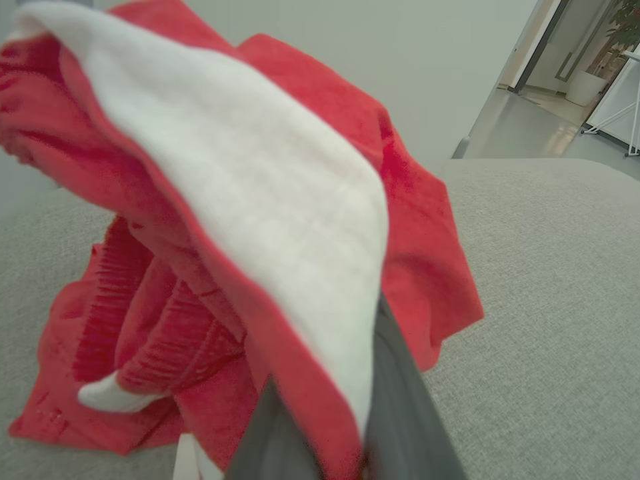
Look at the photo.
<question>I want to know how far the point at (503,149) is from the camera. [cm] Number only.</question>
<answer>201.5</answer>
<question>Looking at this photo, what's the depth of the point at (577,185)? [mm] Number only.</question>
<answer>480</answer>
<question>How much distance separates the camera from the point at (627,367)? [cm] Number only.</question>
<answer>21.0</answer>
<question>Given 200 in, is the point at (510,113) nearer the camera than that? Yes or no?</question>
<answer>Yes</answer>
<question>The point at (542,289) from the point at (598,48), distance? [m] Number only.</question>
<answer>4.989</answer>
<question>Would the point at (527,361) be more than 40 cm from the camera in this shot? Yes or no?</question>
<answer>No</answer>
